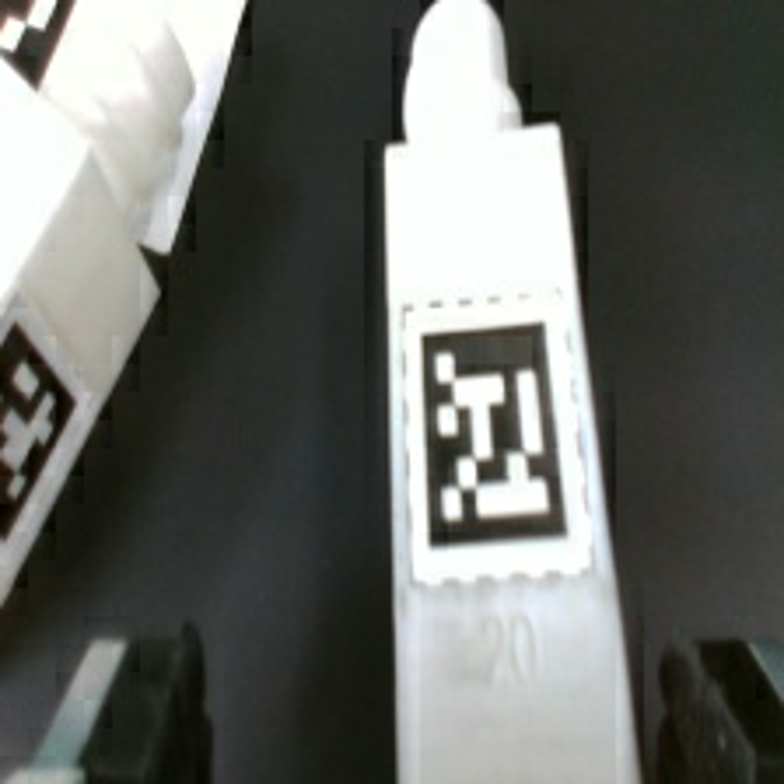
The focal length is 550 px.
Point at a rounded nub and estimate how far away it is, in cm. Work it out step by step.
Pixel: (460, 82)
Edge pixels: (411, 72), (505, 64)
Size in the image = √((505 - 411)² + (72 - 64)²) = 94 px
Actual size ≈ 1.9 cm
Depth = focal length · actual size / size in the image = 550 · 1.9 / 94 = 11.1 cm
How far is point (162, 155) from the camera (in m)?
0.123
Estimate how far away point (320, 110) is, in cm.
13.9
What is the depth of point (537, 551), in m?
0.076
